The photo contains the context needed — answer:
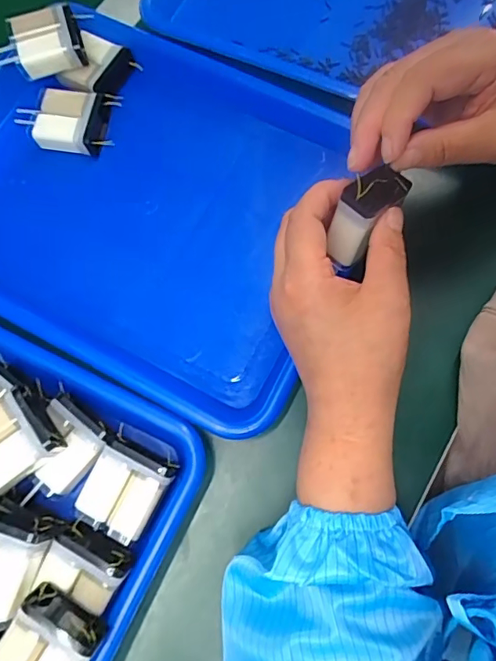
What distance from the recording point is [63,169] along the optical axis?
0.414 metres

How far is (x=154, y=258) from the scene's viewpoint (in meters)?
0.400

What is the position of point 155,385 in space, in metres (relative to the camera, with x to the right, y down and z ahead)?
(-0.061, 0.036, 0.351)

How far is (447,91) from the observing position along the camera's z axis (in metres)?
0.242

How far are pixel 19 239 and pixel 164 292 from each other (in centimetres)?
11.5

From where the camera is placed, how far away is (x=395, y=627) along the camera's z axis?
260 mm

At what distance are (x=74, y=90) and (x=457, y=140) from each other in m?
0.308

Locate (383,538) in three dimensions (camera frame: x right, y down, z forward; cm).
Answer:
(7.0, 10.6, 26.6)

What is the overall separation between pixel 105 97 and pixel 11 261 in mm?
149

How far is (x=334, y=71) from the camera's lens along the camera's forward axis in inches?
15.91

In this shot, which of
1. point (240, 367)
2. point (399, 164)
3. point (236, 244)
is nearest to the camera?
point (399, 164)

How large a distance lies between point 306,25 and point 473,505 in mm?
396

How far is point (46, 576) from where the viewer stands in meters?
0.319

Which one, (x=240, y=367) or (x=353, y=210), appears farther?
(x=240, y=367)

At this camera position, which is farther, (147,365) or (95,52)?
(95,52)

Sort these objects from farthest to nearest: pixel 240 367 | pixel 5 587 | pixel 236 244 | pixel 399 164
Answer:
pixel 236 244 → pixel 240 367 → pixel 5 587 → pixel 399 164

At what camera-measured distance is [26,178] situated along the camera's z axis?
16.00 inches

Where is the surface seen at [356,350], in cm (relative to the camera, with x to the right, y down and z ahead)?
(5.6, 1.0, 25.8)

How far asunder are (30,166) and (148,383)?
20.4 centimetres

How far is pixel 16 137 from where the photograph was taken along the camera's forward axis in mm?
413

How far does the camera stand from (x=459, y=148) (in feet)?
0.846

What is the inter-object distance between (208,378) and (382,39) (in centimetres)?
32.0
